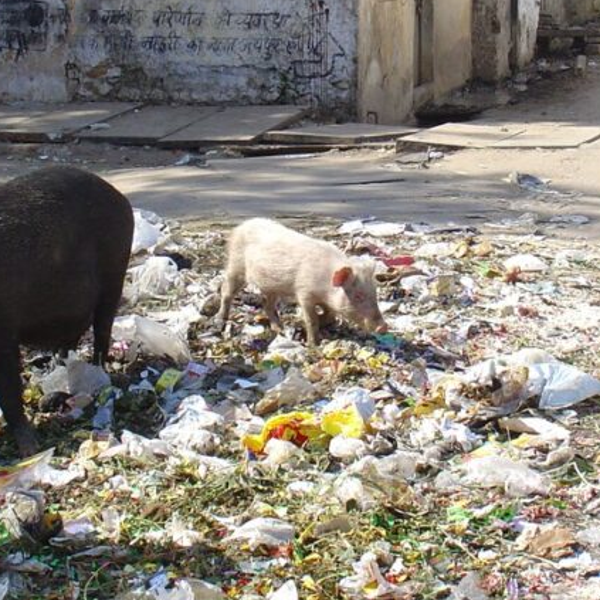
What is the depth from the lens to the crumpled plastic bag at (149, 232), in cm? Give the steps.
Edge pixels: (139, 208), (139, 255)
True size across the view ≈ 26.4 cm
Size in the image = 255 − 208 = 47 px
Focal length ≈ 1570 px
Distance = focal length × true size ÷ size in the image = 1570 × 26.4 ÷ 47 = 881.9 cm
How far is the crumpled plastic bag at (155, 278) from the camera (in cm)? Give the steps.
Edge pixels: (128, 279), (179, 279)
True size across the view ≈ 26.6 cm
Size in the image = 179 − 128 = 51 px
Distance = focal length × true size ÷ size in the image = 1570 × 26.6 ÷ 51 = 818.9 cm
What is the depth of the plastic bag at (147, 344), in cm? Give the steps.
Edge pixels: (113, 338), (189, 346)
True size across the view ≈ 33.9 cm
Size in the image = √((189 − 113)² + (346 − 338)²) = 76 px
Distance = focal length × true size ÷ size in the image = 1570 × 33.9 ÷ 76 = 700.3 cm
